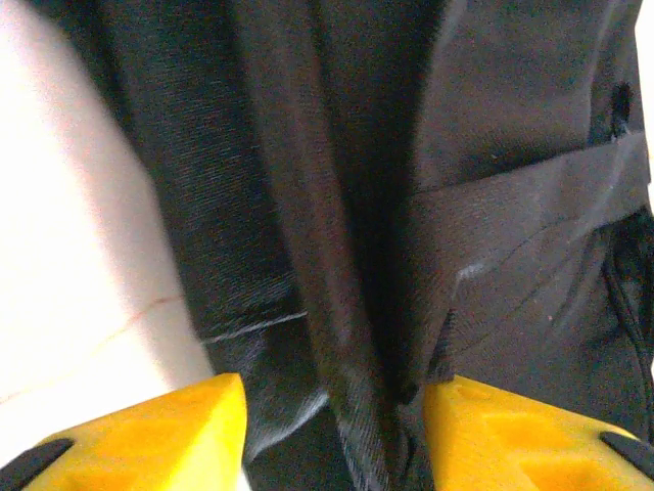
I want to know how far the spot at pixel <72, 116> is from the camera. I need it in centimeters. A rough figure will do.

It's roughly 12cm from the lens.

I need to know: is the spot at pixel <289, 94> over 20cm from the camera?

no

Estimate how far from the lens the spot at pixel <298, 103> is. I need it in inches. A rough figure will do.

4in or so.

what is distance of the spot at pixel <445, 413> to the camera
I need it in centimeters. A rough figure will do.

Depth: 8cm.

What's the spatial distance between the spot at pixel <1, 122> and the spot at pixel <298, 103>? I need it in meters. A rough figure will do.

Straight line: 0.08m.

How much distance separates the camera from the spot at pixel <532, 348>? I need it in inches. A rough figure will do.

Around 9in.

